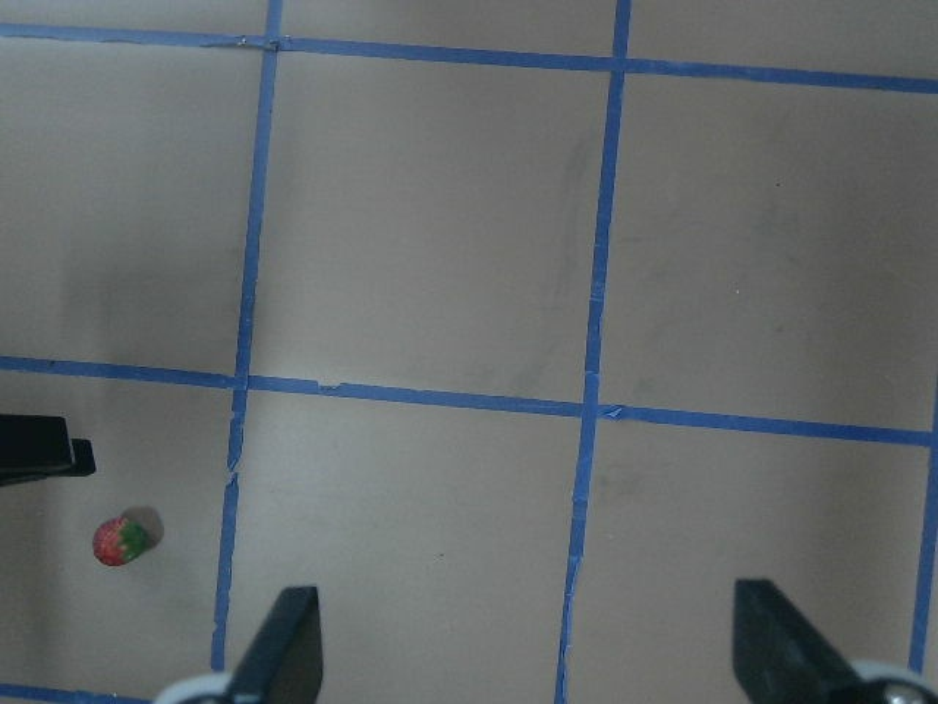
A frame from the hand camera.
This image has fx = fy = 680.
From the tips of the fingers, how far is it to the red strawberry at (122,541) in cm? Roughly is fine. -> 39
